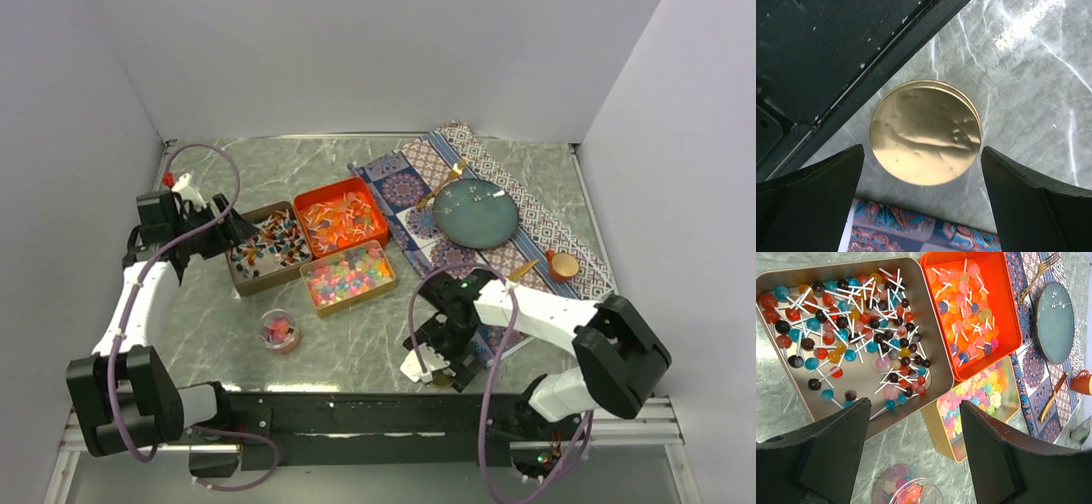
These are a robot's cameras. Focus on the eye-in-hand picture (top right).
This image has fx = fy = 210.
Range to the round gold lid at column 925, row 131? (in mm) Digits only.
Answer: 140
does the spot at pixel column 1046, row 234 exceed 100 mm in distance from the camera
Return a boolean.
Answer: False
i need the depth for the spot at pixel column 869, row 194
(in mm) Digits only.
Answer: 191
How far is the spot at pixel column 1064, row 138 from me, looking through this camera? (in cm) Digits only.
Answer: 15.8
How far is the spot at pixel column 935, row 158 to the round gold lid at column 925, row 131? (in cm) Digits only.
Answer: 2.2
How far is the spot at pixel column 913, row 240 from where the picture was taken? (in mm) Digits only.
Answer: 207
